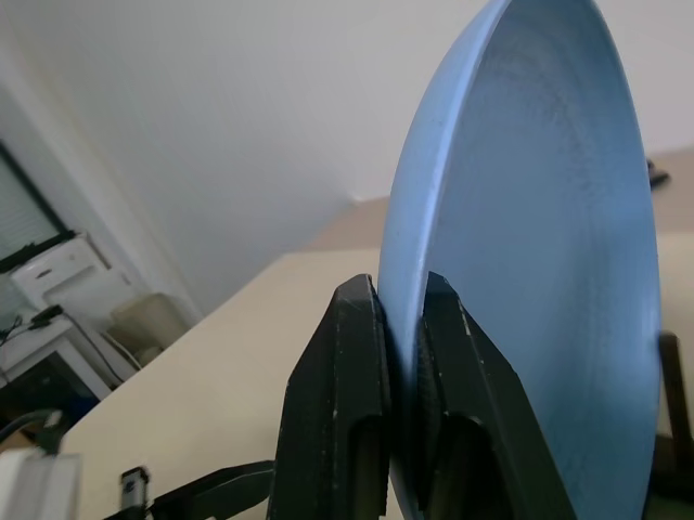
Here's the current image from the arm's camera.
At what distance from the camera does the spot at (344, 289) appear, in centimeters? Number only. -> 7.8
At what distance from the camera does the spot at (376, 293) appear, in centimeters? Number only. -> 7.9
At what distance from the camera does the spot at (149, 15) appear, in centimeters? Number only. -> 85.2
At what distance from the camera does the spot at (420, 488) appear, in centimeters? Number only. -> 6.6
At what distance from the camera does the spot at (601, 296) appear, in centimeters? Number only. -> 20.0
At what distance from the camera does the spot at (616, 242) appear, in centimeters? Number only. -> 20.1
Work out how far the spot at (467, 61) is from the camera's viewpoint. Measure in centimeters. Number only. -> 7.8
